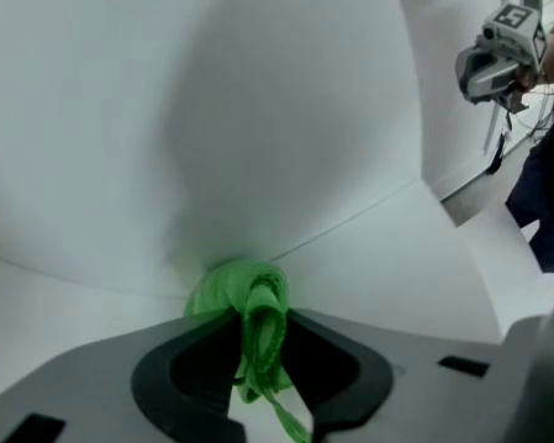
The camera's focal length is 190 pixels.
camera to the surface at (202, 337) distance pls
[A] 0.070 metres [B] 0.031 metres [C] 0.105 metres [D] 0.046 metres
A
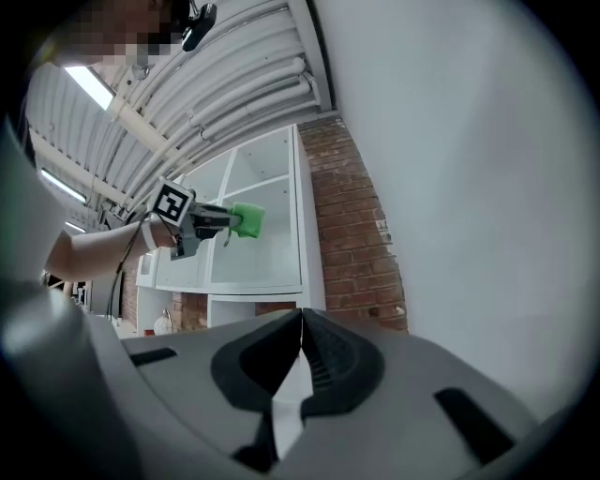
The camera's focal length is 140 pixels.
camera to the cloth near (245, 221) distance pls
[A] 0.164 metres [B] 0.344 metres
B
